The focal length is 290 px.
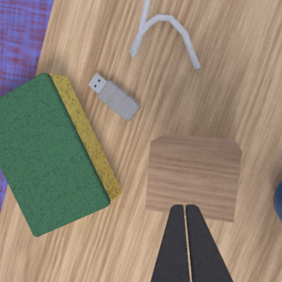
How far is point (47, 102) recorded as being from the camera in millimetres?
211

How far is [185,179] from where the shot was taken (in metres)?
0.169

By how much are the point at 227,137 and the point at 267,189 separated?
0.160ft

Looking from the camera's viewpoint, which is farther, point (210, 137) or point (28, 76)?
point (28, 76)

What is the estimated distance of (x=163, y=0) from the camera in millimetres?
213

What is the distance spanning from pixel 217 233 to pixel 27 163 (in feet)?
0.509

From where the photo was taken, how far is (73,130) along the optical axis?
209mm

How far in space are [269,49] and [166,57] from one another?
0.244 feet

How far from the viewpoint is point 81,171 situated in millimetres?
211

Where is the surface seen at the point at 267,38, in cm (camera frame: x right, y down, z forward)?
(9.0, -7.3, 19.7)

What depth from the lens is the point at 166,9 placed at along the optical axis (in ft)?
0.699

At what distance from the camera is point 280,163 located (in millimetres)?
205

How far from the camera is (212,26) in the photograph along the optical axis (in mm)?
206

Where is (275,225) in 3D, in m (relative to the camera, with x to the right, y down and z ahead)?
(0.102, 0.064, 0.211)

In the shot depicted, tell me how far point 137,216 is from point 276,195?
11.1cm
